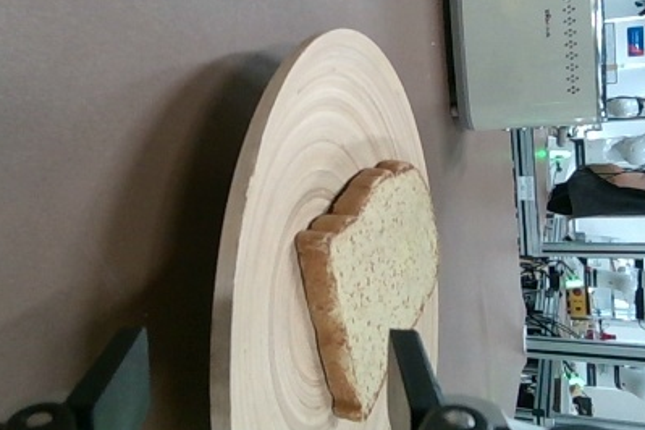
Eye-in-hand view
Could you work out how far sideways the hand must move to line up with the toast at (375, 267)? right by 5.0 centimeters
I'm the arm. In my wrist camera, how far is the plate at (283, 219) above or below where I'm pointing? up by 1.5 centimeters
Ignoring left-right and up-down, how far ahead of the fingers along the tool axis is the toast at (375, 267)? roughly 19.7 centimeters
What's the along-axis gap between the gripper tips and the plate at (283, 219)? roughly 13.7 centimeters
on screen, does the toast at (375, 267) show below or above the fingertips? above
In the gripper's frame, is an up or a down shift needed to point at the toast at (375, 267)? down
